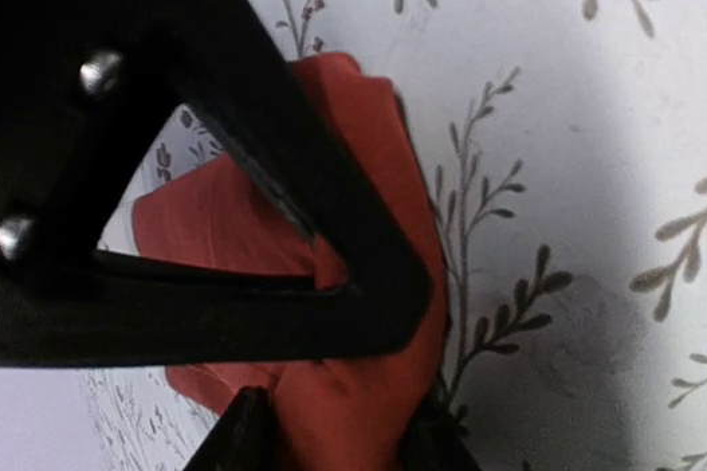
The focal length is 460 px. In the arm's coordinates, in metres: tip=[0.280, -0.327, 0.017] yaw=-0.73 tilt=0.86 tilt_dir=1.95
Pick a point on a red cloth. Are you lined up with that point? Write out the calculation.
Red cloth: at (342, 409)
Spot straight below the gripper: (333, 406)
Offset right in the picture ≈ 0.014 m
Offset up in the picture ≈ 0.011 m
Picture right, in the arm's axes = (cos(yaw), sin(yaw)) = (cos(-0.73), sin(-0.73)) = (0.745, -0.667)
Picture up, in the arm's axes = (-sin(yaw), cos(yaw)) = (0.667, 0.745)
Move = offset right × picture right + offset up × picture up = 0.014 × (0.745, -0.667) + 0.011 × (0.667, 0.745) = (0.018, -0.001) m
Target = tip + move = (0.280, -0.327) + (0.018, -0.001) = (0.298, -0.328) m
Distance to move = √(0.018² + (-0.001)²) = 0.018 m
Lined up (within 0.02 m)? 0.018 < 0.02, so yes
